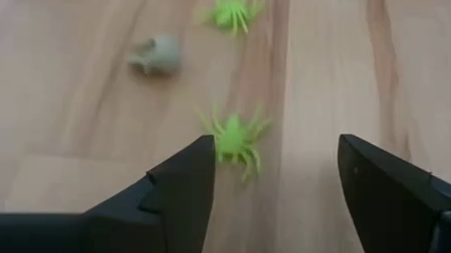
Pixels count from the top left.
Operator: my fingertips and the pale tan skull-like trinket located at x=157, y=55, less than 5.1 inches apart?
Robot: yep
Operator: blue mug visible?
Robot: nope
